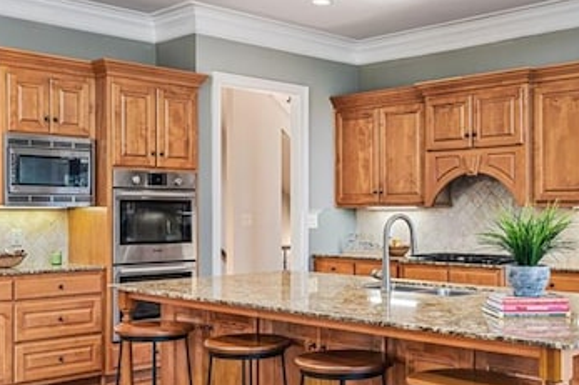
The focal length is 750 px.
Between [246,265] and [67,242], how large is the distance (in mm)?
2502

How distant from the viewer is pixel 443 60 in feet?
22.1

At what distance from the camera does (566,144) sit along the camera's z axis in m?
5.48

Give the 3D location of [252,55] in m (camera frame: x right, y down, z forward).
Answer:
(-0.31, -1.17, 6.51)

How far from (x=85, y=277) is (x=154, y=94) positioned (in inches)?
59.0

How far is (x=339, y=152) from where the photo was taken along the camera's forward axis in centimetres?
718

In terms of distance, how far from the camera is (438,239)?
6706 millimetres

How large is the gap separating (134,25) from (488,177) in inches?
127

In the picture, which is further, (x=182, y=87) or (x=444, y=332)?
(x=182, y=87)

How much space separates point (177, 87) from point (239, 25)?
784 mm

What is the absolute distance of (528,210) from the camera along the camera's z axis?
5.79 m

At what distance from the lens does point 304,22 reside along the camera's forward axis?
6577 millimetres

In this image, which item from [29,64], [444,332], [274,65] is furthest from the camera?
[274,65]

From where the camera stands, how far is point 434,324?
2.67 metres

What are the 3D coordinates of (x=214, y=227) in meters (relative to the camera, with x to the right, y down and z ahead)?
(-0.61, 0.29, 6.20)

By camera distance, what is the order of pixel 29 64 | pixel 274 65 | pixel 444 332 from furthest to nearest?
pixel 274 65, pixel 29 64, pixel 444 332

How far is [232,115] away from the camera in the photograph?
7991mm

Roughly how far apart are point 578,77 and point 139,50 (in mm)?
3559

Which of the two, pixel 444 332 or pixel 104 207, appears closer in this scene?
pixel 444 332

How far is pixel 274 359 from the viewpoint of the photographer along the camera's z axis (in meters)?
3.67

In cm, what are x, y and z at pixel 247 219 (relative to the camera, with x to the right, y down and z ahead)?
(-45, 29, 819)

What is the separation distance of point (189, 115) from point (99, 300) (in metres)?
1.63

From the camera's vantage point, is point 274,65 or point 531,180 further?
point 274,65
